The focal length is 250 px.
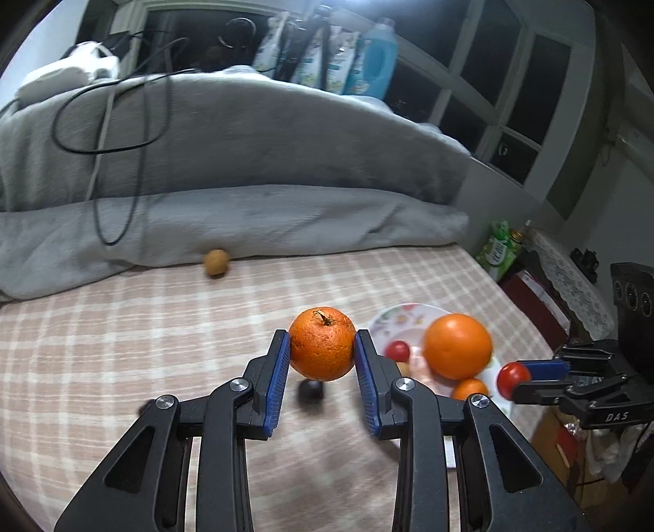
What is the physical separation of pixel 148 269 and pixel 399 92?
137.8cm

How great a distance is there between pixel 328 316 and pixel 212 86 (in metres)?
0.243

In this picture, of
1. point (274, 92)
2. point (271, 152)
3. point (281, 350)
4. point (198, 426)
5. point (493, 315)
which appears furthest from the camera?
point (493, 315)

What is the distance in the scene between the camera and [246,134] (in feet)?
0.784

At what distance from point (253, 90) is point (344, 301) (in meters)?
0.255

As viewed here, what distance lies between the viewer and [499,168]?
5.023 ft

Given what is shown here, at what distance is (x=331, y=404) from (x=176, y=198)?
0.824ft

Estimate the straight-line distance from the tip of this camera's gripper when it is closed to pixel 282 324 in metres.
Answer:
0.115

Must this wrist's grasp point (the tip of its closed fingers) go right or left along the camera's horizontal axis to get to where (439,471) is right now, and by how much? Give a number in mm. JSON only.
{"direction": "right", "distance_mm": 28}

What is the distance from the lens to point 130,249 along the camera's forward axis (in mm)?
203

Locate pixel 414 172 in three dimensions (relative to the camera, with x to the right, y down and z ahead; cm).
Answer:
(15.7, -16.9, 38.5)

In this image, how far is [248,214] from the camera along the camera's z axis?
0.874 feet

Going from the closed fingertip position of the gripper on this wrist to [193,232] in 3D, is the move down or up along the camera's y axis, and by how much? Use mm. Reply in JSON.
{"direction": "up", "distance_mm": 76}

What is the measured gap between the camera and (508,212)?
0.686m

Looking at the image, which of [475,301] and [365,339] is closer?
[365,339]

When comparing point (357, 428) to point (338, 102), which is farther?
point (338, 102)

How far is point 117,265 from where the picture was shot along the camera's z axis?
0.206m

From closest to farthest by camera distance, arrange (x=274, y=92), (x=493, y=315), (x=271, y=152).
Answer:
(x=274, y=92) → (x=271, y=152) → (x=493, y=315)

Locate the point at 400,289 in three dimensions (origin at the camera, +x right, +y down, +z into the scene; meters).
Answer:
(0.105, 0.023, 0.329)

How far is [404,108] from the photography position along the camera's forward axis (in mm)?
1118

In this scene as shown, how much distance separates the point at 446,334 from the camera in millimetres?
206

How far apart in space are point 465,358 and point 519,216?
930mm

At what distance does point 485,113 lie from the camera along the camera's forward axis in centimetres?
126.0

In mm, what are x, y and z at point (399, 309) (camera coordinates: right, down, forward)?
(81, 38, 252)

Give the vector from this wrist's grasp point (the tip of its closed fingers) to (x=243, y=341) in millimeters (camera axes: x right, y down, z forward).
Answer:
(-71, 26, 80)

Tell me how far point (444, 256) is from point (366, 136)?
10.63 inches

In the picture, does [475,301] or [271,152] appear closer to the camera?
[271,152]
